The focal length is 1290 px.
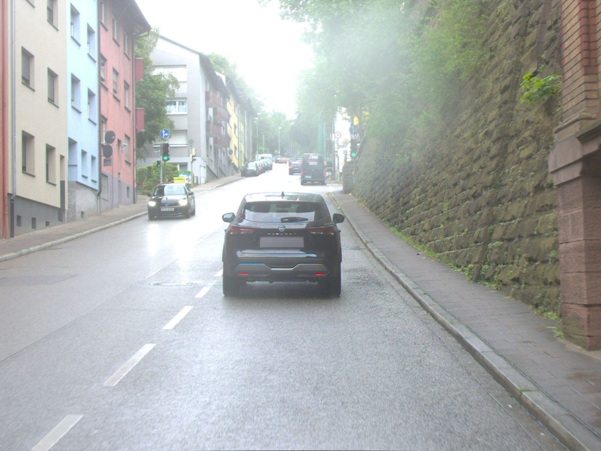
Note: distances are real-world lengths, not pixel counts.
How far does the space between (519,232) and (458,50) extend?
10.9 meters

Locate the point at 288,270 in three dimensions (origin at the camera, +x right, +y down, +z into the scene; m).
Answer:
(-0.17, 0.64, 18.70)

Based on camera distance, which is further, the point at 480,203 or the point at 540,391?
the point at 480,203

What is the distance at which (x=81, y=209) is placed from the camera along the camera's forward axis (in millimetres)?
50805

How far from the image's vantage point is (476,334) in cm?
1427

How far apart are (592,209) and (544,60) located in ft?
26.6

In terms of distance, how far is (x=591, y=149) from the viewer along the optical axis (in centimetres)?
1175

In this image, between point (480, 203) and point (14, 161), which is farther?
point (14, 161)

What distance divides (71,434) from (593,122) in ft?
19.3

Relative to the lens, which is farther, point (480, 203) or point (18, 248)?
point (18, 248)

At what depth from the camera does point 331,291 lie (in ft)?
62.3

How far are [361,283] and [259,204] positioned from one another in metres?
4.55

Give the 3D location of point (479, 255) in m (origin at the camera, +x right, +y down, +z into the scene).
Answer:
(3.22, 0.53, 23.09)

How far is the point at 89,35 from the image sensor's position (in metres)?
51.9

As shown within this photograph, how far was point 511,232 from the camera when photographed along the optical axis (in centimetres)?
1978

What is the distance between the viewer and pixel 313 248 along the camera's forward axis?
18793mm

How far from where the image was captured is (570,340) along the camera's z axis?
13.1 m

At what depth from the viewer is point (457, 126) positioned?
30.4 meters

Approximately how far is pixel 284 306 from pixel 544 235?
4.00 metres

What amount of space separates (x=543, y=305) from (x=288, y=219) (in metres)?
4.26

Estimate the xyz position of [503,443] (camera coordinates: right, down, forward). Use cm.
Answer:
(133, 142, 844)

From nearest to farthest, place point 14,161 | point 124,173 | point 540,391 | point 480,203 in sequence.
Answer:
point 540,391 < point 480,203 < point 14,161 < point 124,173

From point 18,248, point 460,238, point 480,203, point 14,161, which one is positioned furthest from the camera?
point 14,161
